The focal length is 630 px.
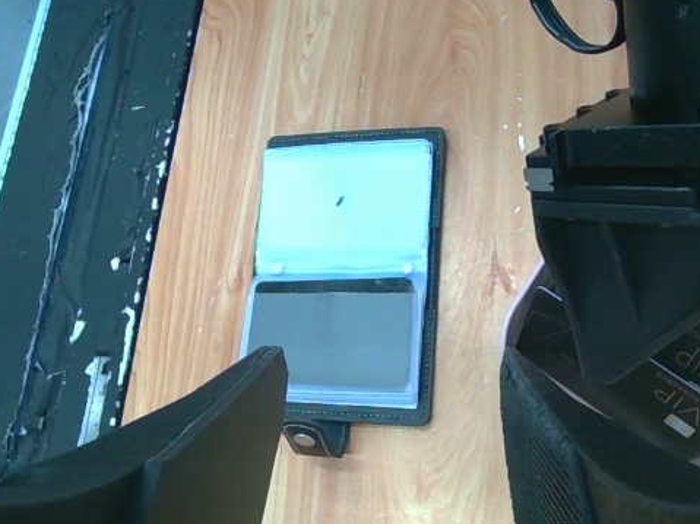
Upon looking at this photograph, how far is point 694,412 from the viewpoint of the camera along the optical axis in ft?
0.807

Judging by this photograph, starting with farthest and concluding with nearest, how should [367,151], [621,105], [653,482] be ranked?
[367,151] > [621,105] > [653,482]

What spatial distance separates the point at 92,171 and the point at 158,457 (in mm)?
367

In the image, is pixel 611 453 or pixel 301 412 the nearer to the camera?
pixel 611 453

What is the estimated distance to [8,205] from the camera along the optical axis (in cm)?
42.6

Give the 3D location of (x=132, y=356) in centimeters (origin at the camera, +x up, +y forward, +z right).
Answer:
(-5.4, 36.8, -12.2)

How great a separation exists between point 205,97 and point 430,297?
200 mm

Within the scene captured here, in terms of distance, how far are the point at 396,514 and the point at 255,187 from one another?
19.7 centimetres

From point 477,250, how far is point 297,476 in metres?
0.145

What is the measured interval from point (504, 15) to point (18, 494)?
0.355 m

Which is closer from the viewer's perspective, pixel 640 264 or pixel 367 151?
pixel 640 264

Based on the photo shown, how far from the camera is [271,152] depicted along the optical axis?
0.360 meters

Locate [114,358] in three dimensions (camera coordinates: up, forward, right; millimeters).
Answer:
(-55, 369, -132)

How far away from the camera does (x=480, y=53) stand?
35.3 centimetres

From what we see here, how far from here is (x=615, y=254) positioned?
18.1cm

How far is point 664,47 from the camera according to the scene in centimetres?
14.7

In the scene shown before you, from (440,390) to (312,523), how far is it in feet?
0.294

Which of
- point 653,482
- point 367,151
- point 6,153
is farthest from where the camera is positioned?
point 6,153

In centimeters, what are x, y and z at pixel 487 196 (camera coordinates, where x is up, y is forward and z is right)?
(3.4, 32.6, 7.3)

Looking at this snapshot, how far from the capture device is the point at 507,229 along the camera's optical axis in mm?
317

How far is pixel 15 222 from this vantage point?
419 mm

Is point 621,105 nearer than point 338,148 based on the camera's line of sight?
Yes

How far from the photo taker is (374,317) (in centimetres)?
31.2
